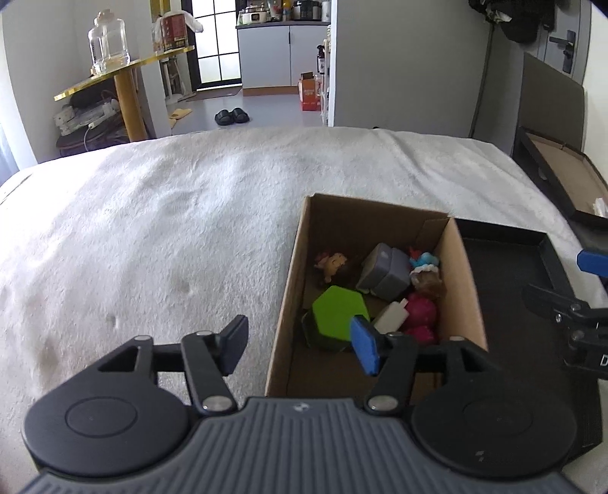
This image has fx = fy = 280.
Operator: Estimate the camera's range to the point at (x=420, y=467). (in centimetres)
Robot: approx. 4 cm
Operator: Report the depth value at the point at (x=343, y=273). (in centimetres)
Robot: approx. 28 cm
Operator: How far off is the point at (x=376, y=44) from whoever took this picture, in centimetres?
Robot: approx. 113 cm
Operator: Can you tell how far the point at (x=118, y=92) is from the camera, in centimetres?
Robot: approx. 74 cm
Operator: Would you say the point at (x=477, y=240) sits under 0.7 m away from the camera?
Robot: yes
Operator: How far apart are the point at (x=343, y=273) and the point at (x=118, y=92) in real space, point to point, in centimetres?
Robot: approx. 102 cm
